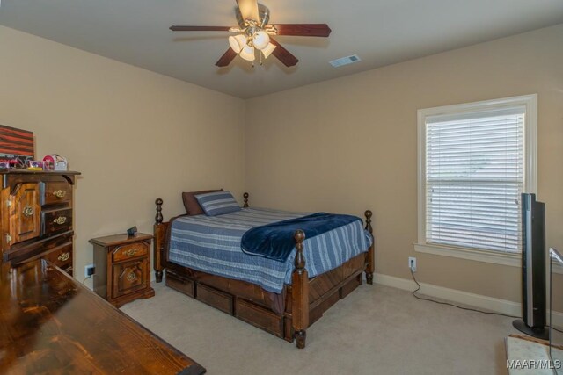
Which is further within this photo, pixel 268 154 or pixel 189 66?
pixel 268 154

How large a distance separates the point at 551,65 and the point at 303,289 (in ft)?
9.37

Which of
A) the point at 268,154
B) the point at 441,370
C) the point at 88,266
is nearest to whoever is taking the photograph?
the point at 441,370

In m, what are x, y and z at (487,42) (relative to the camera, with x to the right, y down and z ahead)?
(1.97, -1.39, 2.73)

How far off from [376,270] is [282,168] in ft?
6.32

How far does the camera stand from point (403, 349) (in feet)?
7.02

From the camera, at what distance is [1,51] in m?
2.44

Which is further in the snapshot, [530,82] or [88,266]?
[88,266]

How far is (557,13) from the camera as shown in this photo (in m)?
2.26

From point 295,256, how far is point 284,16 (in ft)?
6.32

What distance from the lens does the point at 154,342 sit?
660 mm

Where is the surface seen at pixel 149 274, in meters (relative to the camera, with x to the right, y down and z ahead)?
(-1.46, 0.97, 3.18)

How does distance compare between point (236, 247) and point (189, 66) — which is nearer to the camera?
point (236, 247)

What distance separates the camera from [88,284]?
3016 mm

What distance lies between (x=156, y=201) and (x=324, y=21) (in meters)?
2.73

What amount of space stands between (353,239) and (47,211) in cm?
261

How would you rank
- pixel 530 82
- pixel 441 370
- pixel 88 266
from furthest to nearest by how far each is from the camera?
1. pixel 88 266
2. pixel 530 82
3. pixel 441 370

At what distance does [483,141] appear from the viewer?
2789 millimetres

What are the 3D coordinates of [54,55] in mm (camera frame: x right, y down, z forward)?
(-2179, -1264, 2736)

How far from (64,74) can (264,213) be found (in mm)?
2581

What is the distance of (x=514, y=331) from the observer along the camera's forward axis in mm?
2348

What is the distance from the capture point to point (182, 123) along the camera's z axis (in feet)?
12.7

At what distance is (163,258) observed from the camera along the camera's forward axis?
342cm
